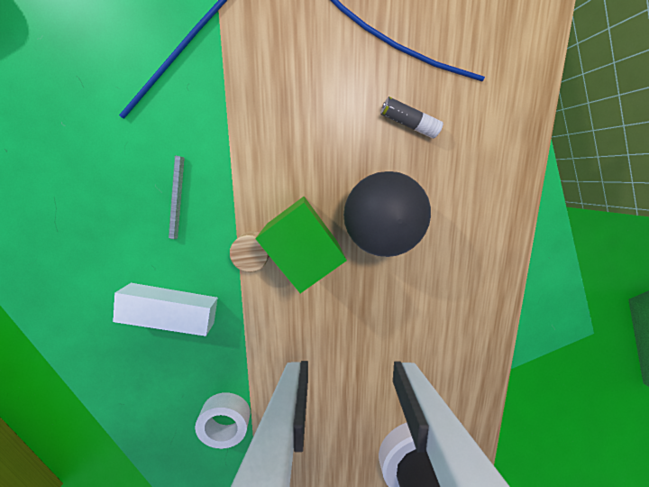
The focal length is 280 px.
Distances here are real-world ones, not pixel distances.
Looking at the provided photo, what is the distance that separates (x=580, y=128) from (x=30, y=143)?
760 millimetres

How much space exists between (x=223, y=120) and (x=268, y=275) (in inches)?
5.43

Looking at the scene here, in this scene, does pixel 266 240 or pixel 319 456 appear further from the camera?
pixel 319 456

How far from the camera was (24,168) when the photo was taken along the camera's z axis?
22.6 centimetres

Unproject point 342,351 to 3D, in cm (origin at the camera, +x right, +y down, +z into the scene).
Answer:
(1.8, 11.0, 28.5)

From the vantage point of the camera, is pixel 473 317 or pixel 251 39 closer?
pixel 251 39

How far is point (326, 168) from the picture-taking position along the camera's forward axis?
242 mm

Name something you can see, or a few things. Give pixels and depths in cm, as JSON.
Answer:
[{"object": "cylinder", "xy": [248, 252], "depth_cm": 23.3}, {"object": "block", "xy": [301, 245], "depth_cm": 19.2}, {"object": "ball", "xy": [387, 214], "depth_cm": 18.8}, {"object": "battery", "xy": [411, 117], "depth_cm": 22.4}]

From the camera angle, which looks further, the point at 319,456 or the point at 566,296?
the point at 319,456

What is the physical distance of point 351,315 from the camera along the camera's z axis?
27.7 centimetres

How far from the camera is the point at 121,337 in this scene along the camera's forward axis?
26.6cm

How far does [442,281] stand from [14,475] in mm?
1912

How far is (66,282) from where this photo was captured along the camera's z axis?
0.821 feet

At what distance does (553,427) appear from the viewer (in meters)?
1.44

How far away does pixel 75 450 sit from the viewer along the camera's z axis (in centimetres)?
127.1

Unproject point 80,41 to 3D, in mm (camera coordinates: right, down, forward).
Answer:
(-182, -151, 209)

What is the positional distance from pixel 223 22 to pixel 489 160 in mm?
246

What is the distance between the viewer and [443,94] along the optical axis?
23.4 cm
